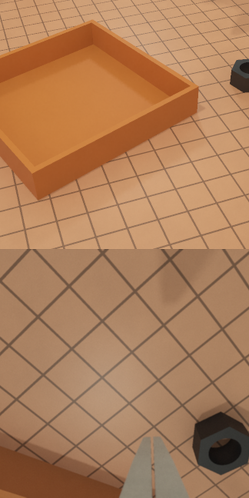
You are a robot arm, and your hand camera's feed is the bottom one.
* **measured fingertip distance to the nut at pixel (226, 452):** 119 millimetres.
